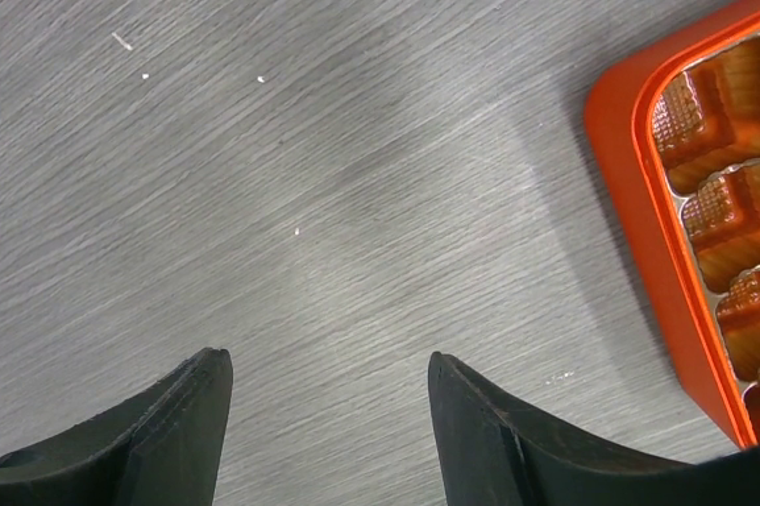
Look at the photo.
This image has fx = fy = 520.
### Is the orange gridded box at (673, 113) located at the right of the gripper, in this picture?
yes

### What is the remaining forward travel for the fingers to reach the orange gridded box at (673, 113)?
0.112 m

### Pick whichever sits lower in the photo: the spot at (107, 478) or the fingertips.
the spot at (107, 478)

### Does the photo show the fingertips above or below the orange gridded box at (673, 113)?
below

